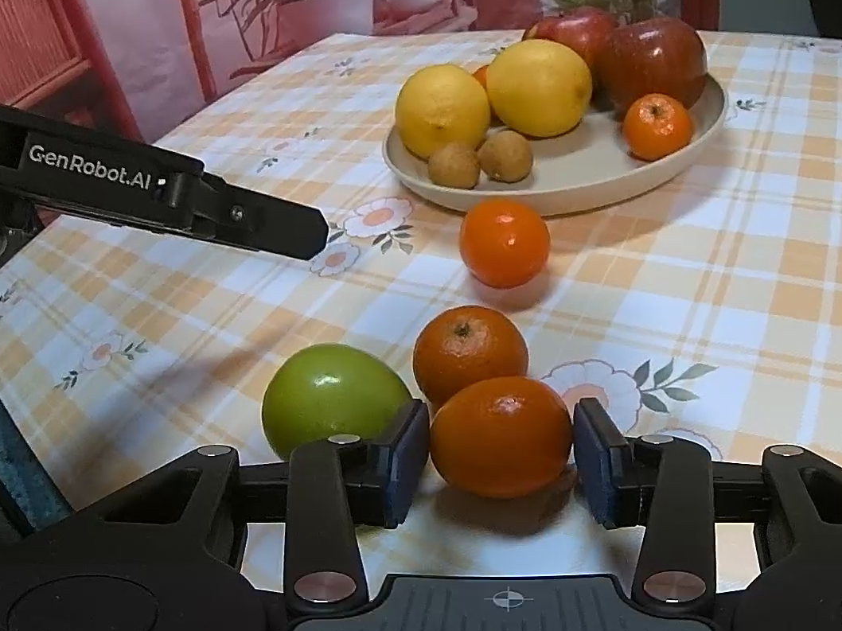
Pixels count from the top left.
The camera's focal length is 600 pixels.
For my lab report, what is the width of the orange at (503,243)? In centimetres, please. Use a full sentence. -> To grasp the orange at (503,243), the gripper must open about 3.7 cm.
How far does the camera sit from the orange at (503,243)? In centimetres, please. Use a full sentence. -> The orange at (503,243) has a depth from the camera of 23.3 cm.
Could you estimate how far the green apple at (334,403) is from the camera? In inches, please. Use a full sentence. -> From the viewpoint of this photo, the green apple at (334,403) is 6.4 in away.
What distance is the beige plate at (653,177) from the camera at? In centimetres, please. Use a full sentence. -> The z-distance from the camera to the beige plate at (653,177) is 25.9 cm.
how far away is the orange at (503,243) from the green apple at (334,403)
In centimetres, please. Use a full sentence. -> The green apple at (334,403) and the orange at (503,243) are 9.7 cm apart.
